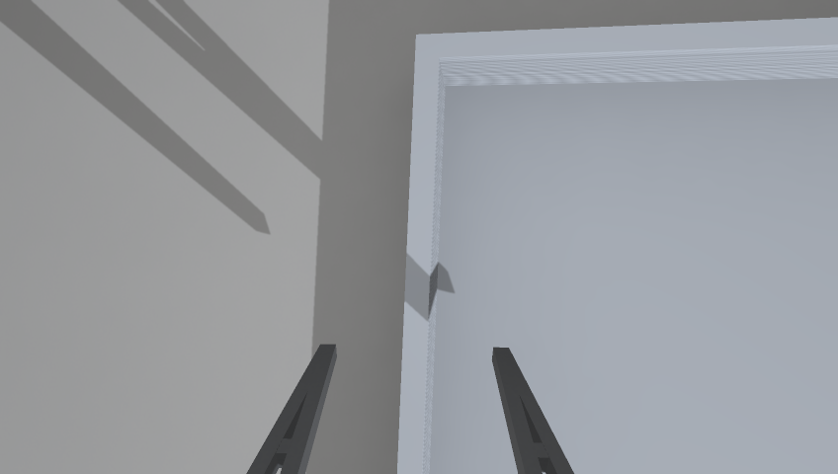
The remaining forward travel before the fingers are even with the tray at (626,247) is 1.7 cm.
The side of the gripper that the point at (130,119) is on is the left.
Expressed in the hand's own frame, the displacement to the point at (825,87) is 10.4 cm right, 6.1 cm up and 2.8 cm forward.
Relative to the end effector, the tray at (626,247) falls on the right.
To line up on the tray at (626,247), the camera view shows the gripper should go up.
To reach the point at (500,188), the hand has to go right.
